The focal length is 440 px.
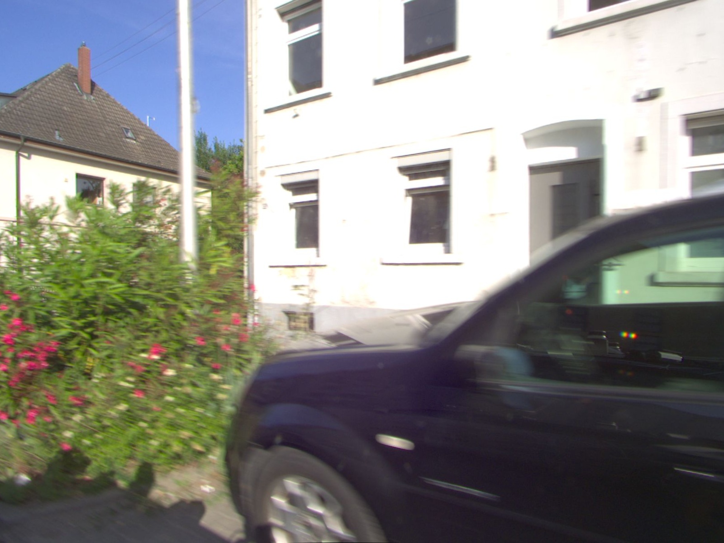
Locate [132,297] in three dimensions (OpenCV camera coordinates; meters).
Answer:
(-1.92, 0.21, 3.63)

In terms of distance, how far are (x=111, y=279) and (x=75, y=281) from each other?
0.82 feet

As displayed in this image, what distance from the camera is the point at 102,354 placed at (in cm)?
345

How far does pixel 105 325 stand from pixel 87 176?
1994 centimetres

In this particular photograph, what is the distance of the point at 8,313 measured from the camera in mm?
3240

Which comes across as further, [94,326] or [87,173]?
[87,173]

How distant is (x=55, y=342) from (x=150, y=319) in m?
0.69

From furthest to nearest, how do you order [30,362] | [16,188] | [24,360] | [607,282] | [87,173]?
[87,173]
[16,188]
[30,362]
[24,360]
[607,282]

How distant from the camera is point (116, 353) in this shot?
11.8 feet

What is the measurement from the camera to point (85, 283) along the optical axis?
3.32 metres

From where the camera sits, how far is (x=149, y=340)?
3.61 metres

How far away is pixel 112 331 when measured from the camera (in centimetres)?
371

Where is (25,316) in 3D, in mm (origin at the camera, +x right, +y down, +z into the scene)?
(-2569, 327, 3268)

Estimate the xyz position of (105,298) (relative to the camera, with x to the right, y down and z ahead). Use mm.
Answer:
(-2119, 215, 3566)

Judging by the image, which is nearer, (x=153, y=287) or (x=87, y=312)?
(x=87, y=312)

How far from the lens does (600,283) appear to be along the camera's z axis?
1.48 m

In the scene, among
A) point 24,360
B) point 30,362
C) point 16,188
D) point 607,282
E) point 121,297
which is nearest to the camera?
point 607,282

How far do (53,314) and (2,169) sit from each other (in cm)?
1785

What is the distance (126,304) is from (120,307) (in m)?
0.08

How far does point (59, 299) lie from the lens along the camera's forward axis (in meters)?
3.83

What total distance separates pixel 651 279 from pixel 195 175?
12.4 feet

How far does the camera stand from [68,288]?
334 centimetres

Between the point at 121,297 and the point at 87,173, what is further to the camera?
the point at 87,173
